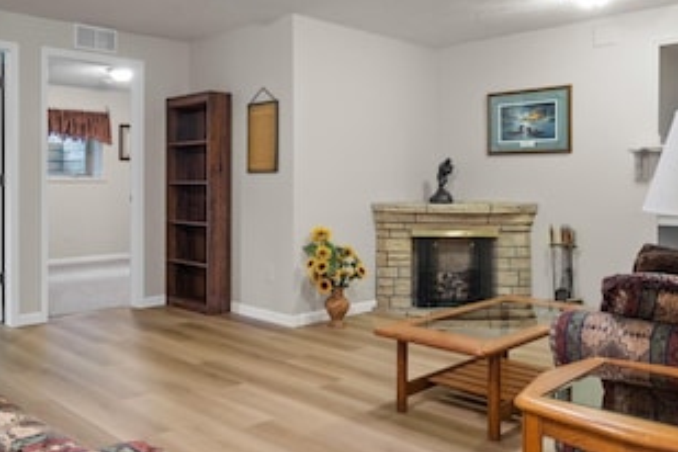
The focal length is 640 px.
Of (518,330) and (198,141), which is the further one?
(198,141)

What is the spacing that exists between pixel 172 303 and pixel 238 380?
228 centimetres

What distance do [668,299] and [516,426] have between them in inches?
40.0

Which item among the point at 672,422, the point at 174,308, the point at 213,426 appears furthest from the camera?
the point at 174,308

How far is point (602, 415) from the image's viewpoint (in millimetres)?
1790

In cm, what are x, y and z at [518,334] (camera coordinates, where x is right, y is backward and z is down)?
(78, -315, 49)

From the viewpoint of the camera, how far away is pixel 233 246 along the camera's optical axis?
5458 mm

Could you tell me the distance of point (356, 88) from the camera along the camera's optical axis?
5.61 m

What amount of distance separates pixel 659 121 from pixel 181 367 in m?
4.08

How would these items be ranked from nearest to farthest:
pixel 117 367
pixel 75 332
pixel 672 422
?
pixel 672 422 → pixel 117 367 → pixel 75 332

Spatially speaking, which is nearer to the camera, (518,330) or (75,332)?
(518,330)

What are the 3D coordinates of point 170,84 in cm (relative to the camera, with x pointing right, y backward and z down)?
(-156, -570, -130)

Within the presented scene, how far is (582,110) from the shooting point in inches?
226

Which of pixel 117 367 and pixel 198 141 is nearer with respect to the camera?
pixel 117 367

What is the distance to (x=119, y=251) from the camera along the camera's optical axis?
28.4 feet

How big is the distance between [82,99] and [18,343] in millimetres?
4879

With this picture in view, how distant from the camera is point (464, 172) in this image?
641cm

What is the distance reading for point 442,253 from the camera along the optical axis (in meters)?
6.00

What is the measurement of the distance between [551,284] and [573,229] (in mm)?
518

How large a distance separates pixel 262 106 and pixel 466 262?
2.32 metres

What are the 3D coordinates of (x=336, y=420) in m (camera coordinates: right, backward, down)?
(-0.03, -3.06, 0.89)

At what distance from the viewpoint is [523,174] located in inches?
239

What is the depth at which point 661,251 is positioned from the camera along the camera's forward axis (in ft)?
11.5
